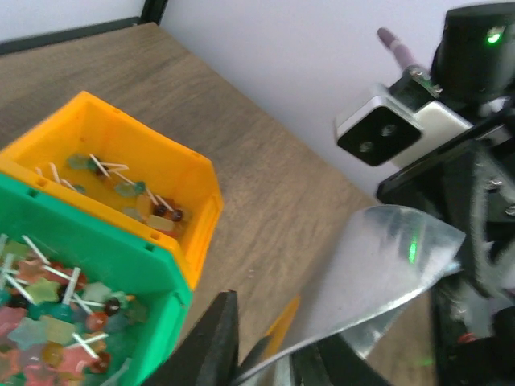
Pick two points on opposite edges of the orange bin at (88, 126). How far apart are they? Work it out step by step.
Actual size ≈ 18.3 cm
Edge pixels: (39, 125), (212, 231)
Size in the image = sqrt((212 - 39)^2 + (231 - 125)^2) = 203 px
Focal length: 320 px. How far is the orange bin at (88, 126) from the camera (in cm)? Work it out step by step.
Depth = focal length * actual size / size in the image = 320 * 18.3 / 203 = 28.8 cm
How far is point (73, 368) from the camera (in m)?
0.226
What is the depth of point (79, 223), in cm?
22.8
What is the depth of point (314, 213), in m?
0.515
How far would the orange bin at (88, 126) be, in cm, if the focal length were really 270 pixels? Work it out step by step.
Depth = focal length * actual size / size in the image = 270 * 18.3 / 203 = 24.3 cm
